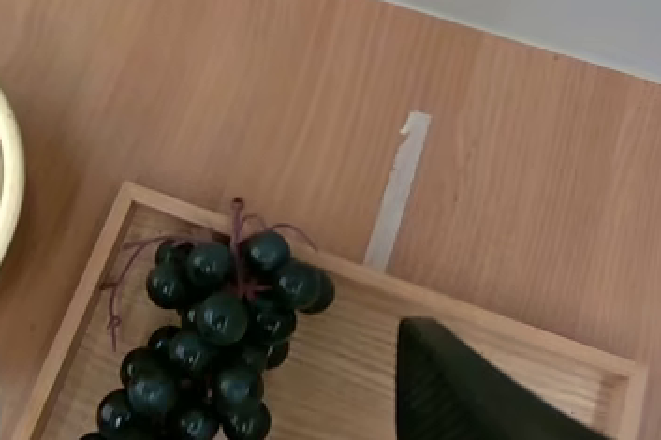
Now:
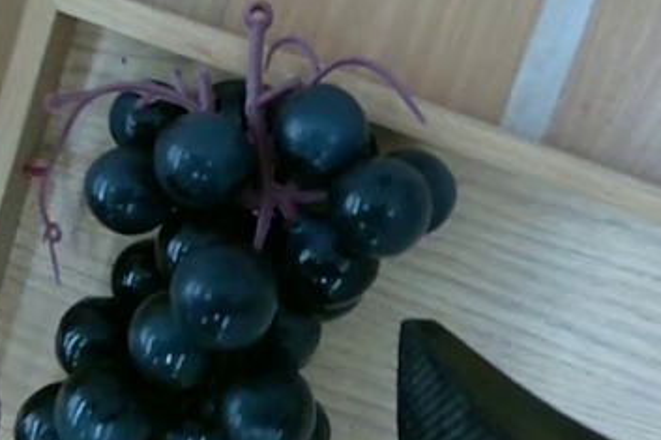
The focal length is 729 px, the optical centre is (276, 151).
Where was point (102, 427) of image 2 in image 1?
[154, 392]
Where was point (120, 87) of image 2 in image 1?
[163, 237]
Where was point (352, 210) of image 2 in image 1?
[283, 284]
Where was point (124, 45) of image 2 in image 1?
[160, 223]
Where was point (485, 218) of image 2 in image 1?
[354, 318]
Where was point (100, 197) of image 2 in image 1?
[154, 286]
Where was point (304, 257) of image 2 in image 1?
[259, 317]
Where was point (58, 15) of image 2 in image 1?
[132, 202]
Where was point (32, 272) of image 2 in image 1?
[93, 353]
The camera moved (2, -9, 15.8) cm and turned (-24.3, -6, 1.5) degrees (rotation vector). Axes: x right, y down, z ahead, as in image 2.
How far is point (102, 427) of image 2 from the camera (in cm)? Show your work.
In image 1: (154, 392)
Lens distortion: small
Without the rotation = (154, 392) rotated by (24.3, 6, -1.5) degrees = (238, 75)
Shift in y = 75 - 427 = -352 px
Pixels from centre = 75 - 151 = -76 px
Depth = (focal length * move down - pixels from centre * move ahead) / shift = (729 * (-9) - (-76) * 15.8) / (-352) = (-6561 - (-1200.8)) / (-352) = -5360.2 / (-352) = 15.2 cm
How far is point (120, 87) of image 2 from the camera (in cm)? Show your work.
In image 1: (163, 237)
Lens distortion: small
Without the rotation = (163, 237) rotated by (24.3, 6, -1.5) degrees = (237, -77)
Shift in y = -77 - 87 = -164 px
Pixels from centre = -77 - 151 = -228 px
Depth = (focal length * move down - pixels from centre * move ahead) / shift = (729 * (-9) - (-228) * 15.8) / (-164) = (-6561 - (-3602.4)) / (-164) = -2958.6 / (-164) = 18.0 cm
